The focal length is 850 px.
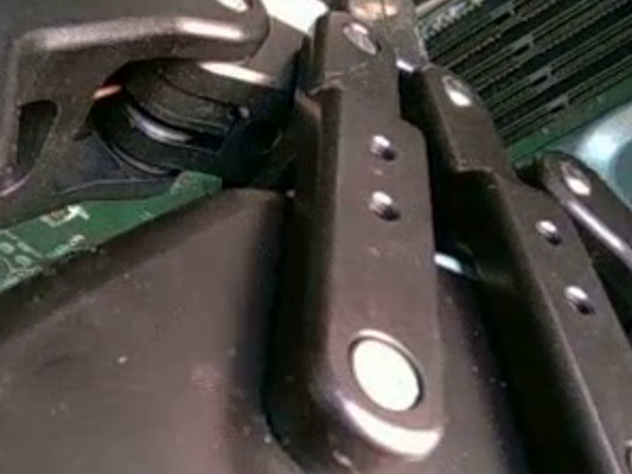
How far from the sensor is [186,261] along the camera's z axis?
3.35 inches

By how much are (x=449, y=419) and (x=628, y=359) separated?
0.080ft

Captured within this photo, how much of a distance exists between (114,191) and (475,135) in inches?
2.19

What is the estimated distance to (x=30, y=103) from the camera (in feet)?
0.355

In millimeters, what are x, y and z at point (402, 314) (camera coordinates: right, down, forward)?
(8, 8, 84)

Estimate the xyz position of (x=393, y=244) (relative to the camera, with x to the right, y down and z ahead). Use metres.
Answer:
(0.008, 0.001, 0.093)

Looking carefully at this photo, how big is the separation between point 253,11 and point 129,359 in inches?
2.73

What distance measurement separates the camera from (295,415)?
0.239 feet

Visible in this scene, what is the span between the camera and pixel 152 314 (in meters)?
0.077

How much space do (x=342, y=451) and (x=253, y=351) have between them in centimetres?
1.4

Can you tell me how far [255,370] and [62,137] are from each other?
0.053 m

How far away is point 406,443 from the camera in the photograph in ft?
0.237

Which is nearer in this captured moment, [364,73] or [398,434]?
[398,434]

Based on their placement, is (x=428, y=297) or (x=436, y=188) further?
(x=436, y=188)

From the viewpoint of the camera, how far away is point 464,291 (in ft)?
0.349

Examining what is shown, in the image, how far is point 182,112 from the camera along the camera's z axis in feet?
0.412

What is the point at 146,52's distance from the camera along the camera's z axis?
11.2cm

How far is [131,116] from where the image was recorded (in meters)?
0.125

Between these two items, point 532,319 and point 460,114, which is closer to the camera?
point 532,319

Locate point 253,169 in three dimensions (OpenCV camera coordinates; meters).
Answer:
(-0.010, -0.011, 0.134)
